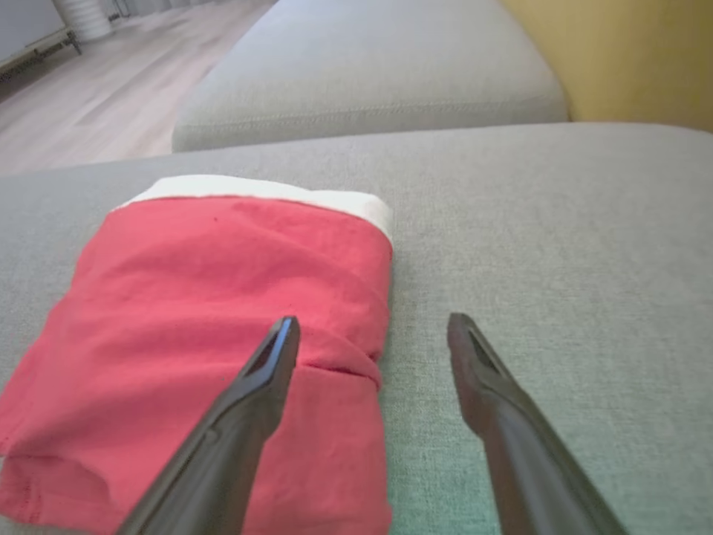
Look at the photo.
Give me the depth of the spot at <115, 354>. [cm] 12.5
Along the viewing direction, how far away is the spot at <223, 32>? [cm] 234.8
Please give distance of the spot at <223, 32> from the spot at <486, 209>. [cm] 269.1
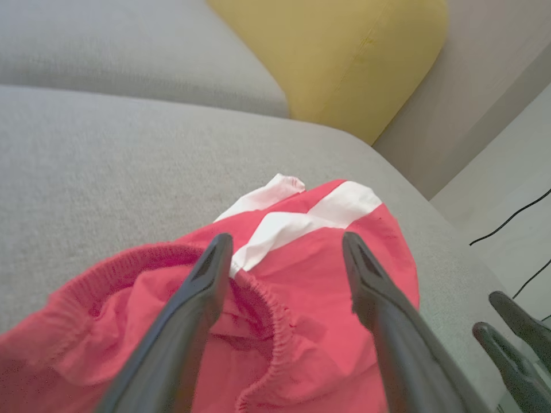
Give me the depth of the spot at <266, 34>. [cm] 72.6
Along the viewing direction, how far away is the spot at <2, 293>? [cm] 14.3
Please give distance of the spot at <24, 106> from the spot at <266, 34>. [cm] 62.1
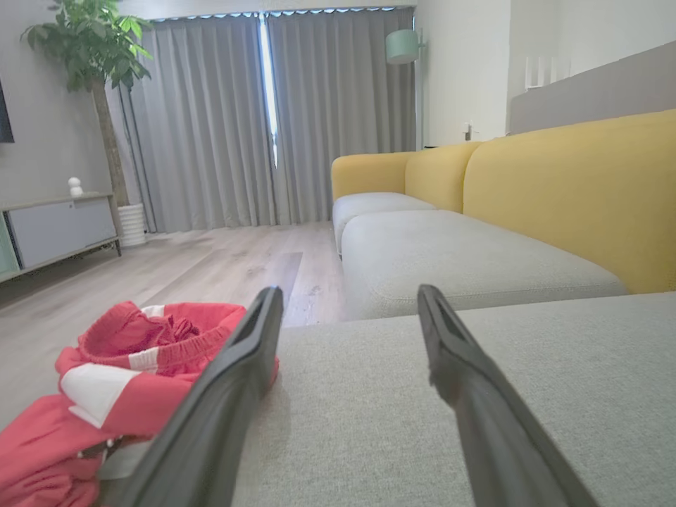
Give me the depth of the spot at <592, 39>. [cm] 153.2
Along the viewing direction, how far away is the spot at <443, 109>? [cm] 278.8
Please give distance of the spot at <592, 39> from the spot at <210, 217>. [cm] 348.9
